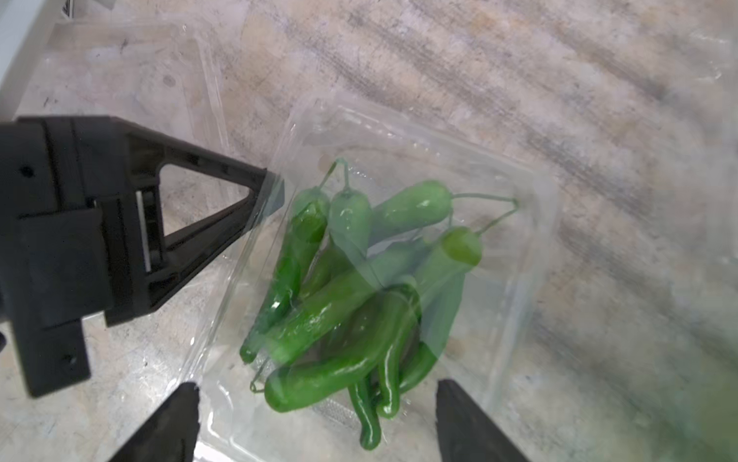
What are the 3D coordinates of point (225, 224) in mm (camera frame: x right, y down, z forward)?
(-65, -3, 141)

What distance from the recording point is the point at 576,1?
0.854ft

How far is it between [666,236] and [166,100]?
344 mm

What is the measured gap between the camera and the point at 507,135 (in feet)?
0.790

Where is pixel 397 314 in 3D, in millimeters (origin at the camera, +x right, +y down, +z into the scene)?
(12, 38, 167)

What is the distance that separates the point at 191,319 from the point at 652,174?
12.38 inches

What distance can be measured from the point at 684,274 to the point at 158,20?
0.390 meters

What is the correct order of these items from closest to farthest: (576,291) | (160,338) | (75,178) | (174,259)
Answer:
(75,178), (174,259), (160,338), (576,291)

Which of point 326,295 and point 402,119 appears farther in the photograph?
point 402,119

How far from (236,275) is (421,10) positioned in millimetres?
220

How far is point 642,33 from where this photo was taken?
10.36 inches

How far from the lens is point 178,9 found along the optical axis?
0.221 metres

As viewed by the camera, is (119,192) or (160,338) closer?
(119,192)

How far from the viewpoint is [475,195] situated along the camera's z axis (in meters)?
0.232

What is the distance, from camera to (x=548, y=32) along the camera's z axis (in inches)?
10.03

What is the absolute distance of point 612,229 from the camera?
0.792 ft

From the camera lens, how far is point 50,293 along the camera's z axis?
7.7cm

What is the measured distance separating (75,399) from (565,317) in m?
0.311

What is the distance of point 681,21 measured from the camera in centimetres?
26.8

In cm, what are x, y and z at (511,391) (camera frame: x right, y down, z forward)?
(8.3, 9.0, 22.0)

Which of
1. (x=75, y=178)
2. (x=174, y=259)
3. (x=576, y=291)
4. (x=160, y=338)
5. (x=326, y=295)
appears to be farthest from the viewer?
(x=576, y=291)

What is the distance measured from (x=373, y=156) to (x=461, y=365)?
0.443 ft

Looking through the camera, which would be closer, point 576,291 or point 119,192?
point 119,192
